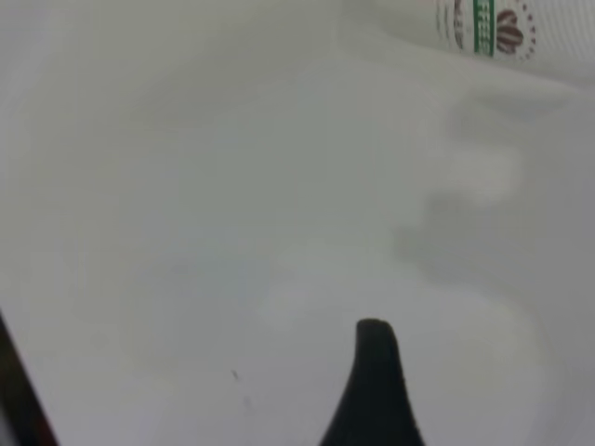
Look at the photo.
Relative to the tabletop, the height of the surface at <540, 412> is 0.0 cm.
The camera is 37.1 cm above the tabletop.
